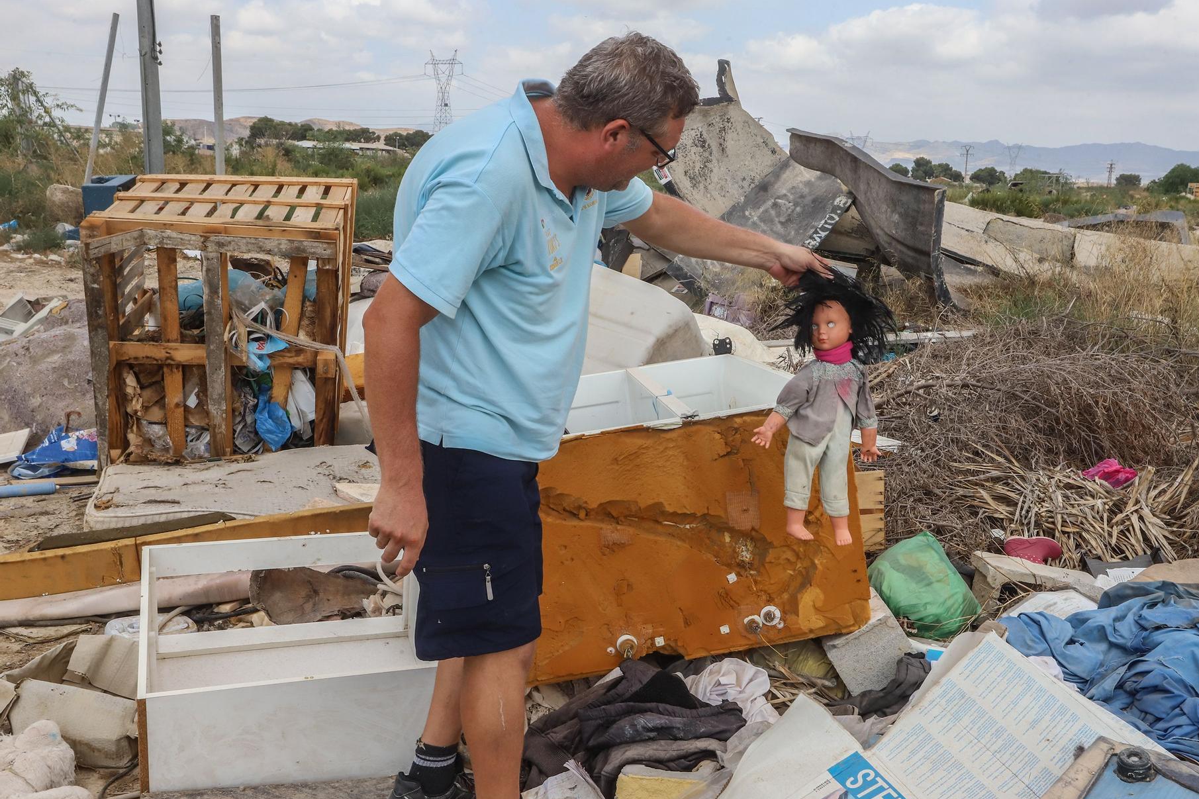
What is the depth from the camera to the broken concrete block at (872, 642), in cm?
328.7
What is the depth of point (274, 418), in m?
4.879
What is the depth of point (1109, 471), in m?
4.859
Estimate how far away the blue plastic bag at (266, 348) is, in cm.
471.9
